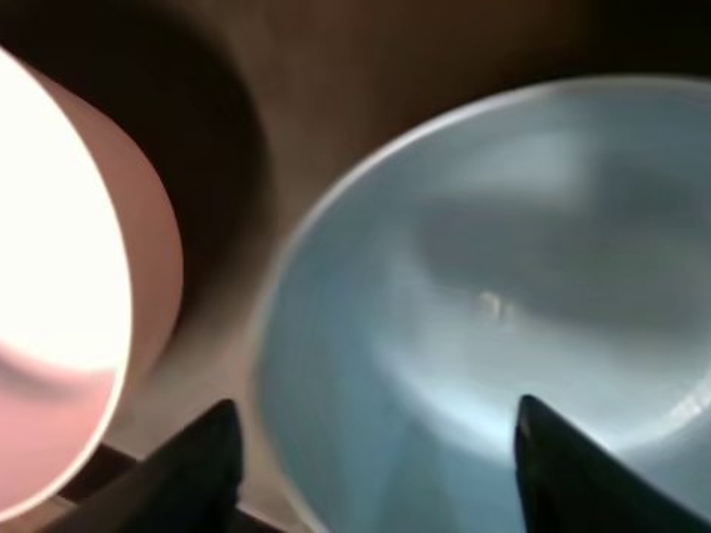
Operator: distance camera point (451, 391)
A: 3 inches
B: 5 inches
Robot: B
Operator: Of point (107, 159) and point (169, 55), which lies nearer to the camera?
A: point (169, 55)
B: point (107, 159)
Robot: B
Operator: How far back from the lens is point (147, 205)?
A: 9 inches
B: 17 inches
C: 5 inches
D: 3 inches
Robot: C
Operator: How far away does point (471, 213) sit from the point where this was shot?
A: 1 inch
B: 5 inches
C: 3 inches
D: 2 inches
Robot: B
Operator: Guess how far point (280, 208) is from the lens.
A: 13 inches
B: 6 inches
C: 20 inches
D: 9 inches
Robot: B
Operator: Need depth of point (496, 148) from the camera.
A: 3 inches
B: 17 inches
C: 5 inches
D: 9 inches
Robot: C
